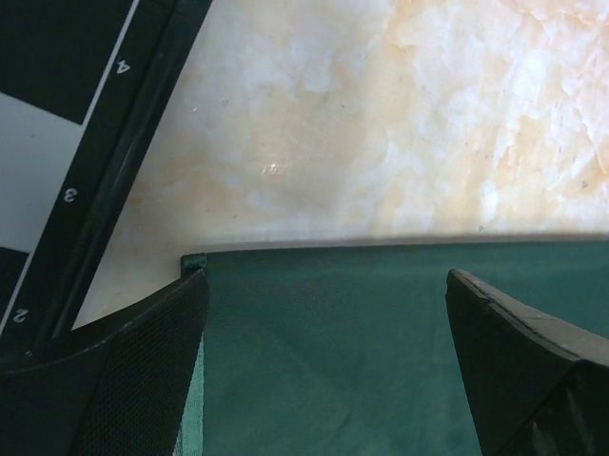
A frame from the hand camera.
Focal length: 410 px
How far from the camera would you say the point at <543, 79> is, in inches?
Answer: 8.4 inches
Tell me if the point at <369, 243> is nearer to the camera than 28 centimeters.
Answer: Yes
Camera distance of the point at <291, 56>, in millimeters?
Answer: 147 millimeters
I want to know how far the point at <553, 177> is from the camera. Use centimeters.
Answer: 24.4 centimeters
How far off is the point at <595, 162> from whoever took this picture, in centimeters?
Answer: 26.2 centimeters
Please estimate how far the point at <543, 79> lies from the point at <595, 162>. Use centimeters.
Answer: 8.9 centimeters
